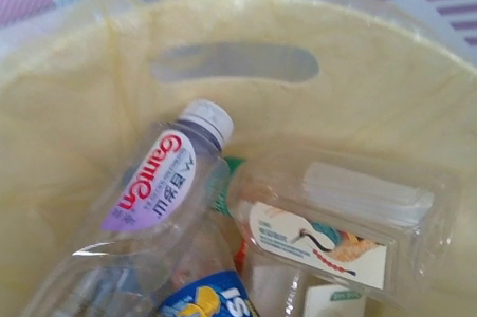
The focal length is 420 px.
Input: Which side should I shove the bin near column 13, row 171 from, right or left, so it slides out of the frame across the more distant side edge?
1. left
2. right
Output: 1
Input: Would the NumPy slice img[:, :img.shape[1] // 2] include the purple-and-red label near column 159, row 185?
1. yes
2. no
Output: 1
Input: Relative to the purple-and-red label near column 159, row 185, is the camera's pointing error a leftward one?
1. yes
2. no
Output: 2
